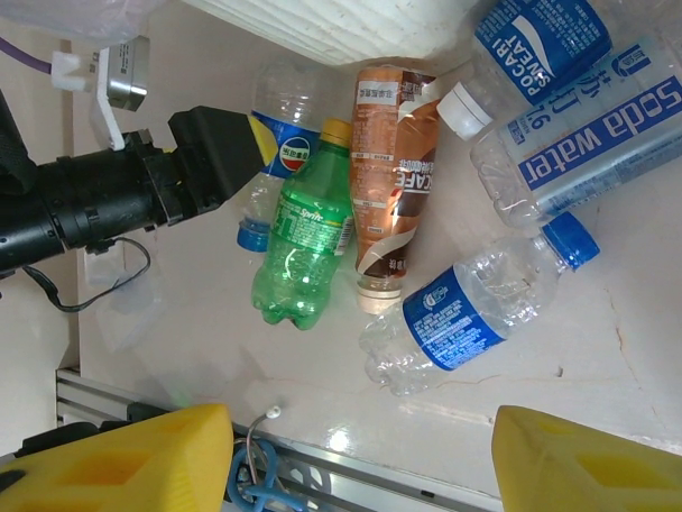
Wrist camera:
- Imagine arms parked at each side of the frame. Which arm, right or left, would need to stretch less to reach the small bottle @ (x=491, y=292)?
= right
- Working up from the photo's lower edge, would the green bottle @ (x=312, y=227) be met sooner than the yellow cap @ (x=334, y=131)?
= yes
- If you were moving the small bottle @ (x=491, y=292) instead, would you move it right or left, as the camera sees it, to put it dead centre?
= left
